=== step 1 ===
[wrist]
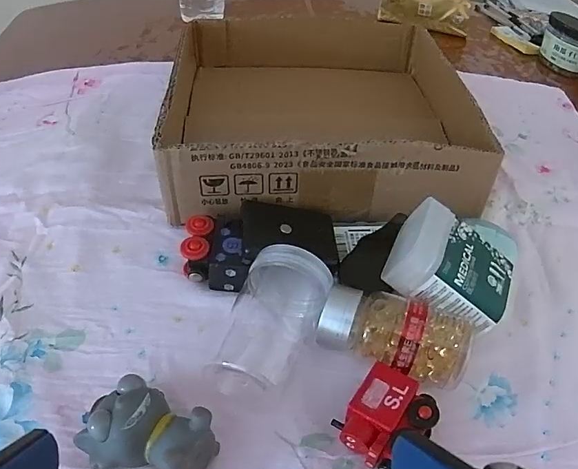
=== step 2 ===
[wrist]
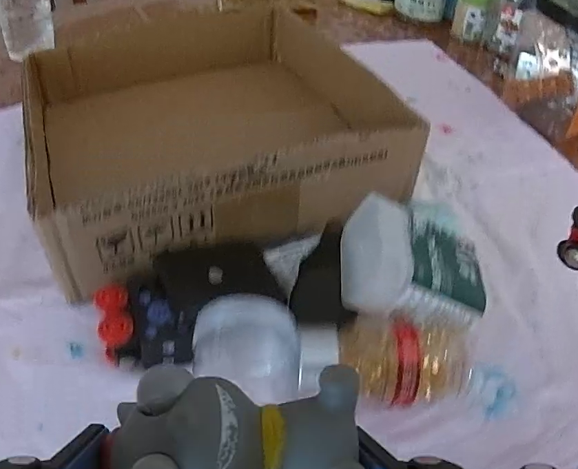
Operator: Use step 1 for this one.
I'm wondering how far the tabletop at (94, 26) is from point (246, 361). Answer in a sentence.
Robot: The distance from point (246, 361) to the tabletop at (94, 26) is 61.1 centimetres.
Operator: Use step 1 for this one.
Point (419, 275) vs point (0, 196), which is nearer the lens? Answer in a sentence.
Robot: When point (419, 275) and point (0, 196) are compared by distance to the camera, the closer is point (419, 275).
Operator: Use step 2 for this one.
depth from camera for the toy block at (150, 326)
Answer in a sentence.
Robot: The depth of the toy block at (150, 326) is 25.9 centimetres.
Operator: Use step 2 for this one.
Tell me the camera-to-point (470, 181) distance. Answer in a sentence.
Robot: From where the picture was taken, point (470, 181) is about 41.7 centimetres away.
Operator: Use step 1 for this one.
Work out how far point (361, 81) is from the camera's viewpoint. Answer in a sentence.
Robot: The estimated depth of point (361, 81) from the camera is 53.6 centimetres.
